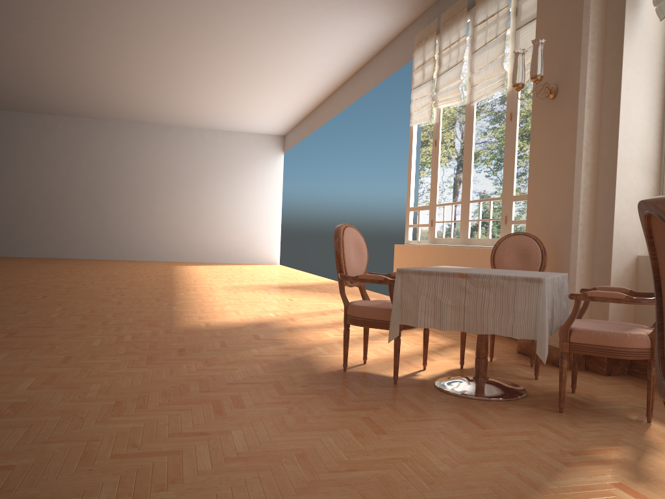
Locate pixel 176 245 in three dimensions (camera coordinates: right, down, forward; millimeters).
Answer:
(-4623, -334, 17118)

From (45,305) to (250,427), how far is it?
15.1ft

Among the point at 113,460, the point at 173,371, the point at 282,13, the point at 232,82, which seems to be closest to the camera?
the point at 113,460

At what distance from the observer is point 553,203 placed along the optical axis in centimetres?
411

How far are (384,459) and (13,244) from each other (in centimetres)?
1651

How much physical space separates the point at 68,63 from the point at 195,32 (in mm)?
3526

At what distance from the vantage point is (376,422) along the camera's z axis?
2.61 meters

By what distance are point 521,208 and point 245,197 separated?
1308 centimetres

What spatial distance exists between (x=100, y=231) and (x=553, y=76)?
14888 mm

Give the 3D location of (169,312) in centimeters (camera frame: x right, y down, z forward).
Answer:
(-170, 58, 600)

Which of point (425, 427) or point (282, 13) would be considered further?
point (282, 13)

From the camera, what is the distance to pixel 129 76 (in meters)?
11.8

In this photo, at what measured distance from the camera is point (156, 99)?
13.7 metres

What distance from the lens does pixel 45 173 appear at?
52.8 ft

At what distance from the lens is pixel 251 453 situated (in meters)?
2.17

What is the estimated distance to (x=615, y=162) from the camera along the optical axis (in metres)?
3.75

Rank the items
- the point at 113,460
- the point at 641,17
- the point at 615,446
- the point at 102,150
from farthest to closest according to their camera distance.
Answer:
the point at 102,150
the point at 641,17
the point at 615,446
the point at 113,460

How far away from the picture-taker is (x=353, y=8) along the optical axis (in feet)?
25.9

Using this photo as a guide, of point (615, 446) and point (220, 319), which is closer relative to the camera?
point (615, 446)

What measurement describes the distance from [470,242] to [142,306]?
3678 mm

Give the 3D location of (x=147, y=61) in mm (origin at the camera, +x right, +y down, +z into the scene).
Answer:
(-3434, -3625, 10705)

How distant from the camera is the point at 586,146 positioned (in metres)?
3.88

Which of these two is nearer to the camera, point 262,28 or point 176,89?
point 262,28
